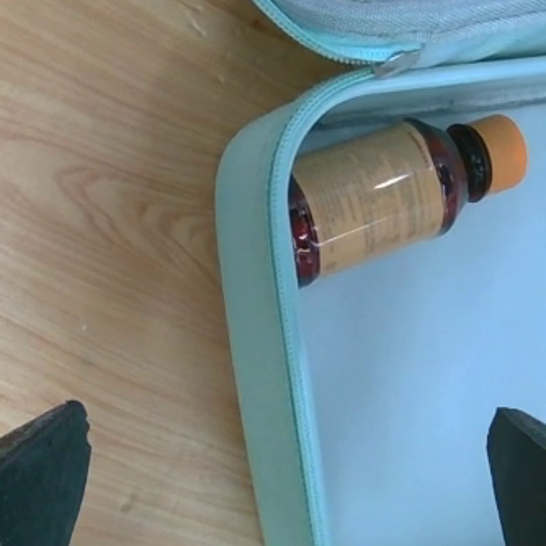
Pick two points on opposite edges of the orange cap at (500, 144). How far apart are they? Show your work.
True span ≈ 2.6 cm
Opposite edges: (493, 117), (511, 186)
Span in pixels = √((511 − 493)² + (186 − 117)²) = 71 px
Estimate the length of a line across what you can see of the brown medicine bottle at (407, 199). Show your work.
True span ≈ 4.0 cm
Opposite edges: (381, 129), (422, 239)
Span in pixels = √((422 − 381)² + (239 − 129)²) = 117 px
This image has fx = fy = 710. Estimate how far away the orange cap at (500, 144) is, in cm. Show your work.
Depth = focal length × true span / span in pixels = 710 × 2.6 / 71 = 26.0 cm
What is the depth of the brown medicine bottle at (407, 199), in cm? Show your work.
Depth = focal length × true span / span in pixels = 710 × 4.0 / 117 = 24.3 cm
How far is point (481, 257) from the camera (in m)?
0.30
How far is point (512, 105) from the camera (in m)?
0.29
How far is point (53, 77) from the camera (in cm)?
24.7
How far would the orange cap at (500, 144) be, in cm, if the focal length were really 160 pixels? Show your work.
Depth = focal length × true span / span in pixels = 160 × 2.6 / 71 = 5.9 cm
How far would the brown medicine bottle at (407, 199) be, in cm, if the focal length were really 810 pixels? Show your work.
Depth = focal length × true span / span in pixels = 810 × 4.0 / 117 = 27.7 cm
